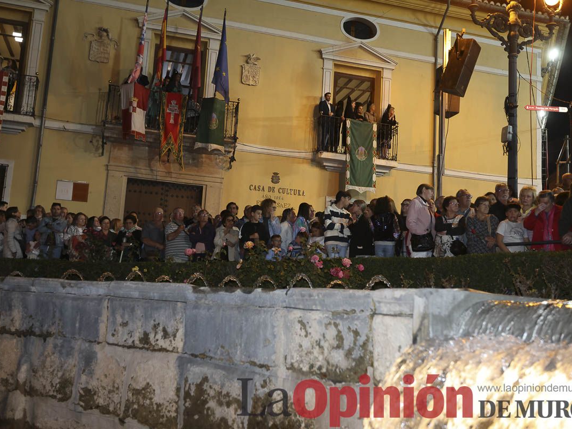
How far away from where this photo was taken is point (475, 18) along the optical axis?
10.9 metres

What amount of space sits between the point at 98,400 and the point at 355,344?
2.45m

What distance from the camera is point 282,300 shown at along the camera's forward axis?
3418mm

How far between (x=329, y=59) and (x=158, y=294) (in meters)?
12.6

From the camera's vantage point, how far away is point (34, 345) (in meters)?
5.24

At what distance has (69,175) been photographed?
14014 millimetres

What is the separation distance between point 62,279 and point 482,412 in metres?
3.86

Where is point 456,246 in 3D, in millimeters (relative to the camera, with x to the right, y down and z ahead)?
(2004, 381, 7312)

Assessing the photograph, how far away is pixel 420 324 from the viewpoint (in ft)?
8.74

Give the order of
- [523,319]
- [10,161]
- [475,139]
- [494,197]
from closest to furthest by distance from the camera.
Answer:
[523,319]
[494,197]
[10,161]
[475,139]

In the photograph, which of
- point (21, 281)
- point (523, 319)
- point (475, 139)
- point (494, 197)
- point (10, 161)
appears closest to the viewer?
point (523, 319)

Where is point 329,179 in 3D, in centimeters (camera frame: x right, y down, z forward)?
(108, -87, 1549)

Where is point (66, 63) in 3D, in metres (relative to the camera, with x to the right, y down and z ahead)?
(-4.99, -3.45, 14.27)

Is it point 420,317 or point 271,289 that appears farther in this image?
point 271,289

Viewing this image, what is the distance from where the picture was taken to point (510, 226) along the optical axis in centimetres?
723

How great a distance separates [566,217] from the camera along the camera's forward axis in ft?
22.2

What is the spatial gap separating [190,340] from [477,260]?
10.5 feet

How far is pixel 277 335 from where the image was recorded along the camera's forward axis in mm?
3411

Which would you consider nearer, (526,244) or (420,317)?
(420,317)

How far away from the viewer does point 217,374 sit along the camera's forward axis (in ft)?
12.2

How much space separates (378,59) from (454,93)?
5227 millimetres

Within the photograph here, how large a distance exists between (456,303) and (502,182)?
15060 millimetres
